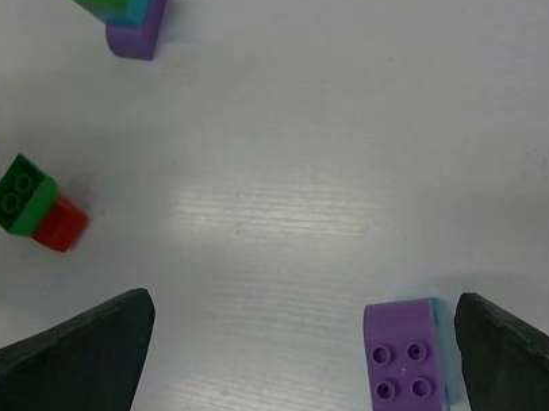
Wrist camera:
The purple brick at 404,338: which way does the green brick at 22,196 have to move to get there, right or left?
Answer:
right
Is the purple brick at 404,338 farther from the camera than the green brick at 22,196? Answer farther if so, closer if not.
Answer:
closer
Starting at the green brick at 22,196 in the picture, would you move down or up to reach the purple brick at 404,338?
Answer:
down
